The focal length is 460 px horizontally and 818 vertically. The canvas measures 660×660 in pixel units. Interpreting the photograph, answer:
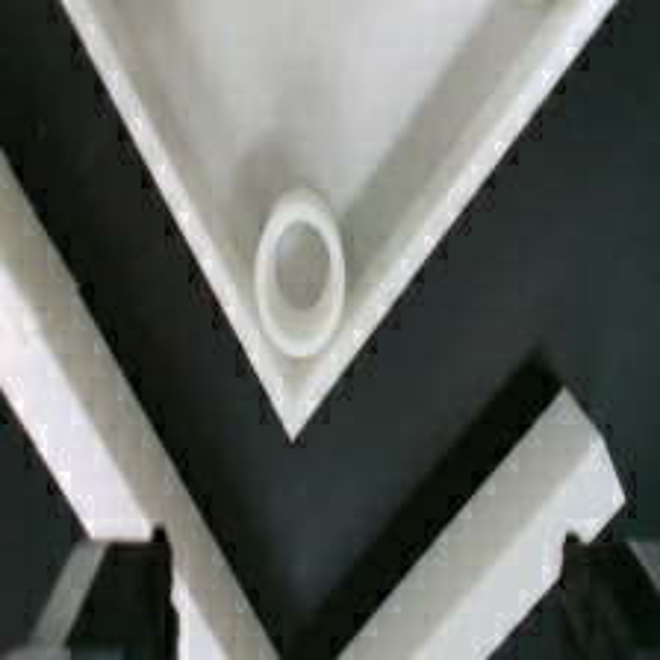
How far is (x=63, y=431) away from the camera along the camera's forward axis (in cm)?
17.4

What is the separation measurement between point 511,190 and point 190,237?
4.99 inches

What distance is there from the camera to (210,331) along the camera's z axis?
197 mm

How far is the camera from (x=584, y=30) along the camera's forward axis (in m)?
0.151

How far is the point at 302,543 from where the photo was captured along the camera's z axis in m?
0.216

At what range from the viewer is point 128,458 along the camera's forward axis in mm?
183

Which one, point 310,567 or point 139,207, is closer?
point 139,207

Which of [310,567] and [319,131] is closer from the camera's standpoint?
[319,131]

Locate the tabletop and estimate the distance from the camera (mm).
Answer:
(443, 340), 201 mm

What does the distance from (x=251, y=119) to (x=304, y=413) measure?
0.068m

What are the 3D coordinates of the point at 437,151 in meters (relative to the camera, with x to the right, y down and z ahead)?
(0.041, -0.039, 0.187)

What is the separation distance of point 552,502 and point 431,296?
0.065 m

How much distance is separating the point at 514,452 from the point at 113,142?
0.596 feet

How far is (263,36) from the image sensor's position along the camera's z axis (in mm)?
177

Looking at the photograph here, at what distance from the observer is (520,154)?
7.44 inches

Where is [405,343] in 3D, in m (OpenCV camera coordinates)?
(0.030, 0.004, 0.201)

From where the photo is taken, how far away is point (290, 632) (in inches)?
8.79

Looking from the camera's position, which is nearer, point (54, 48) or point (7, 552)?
point (54, 48)
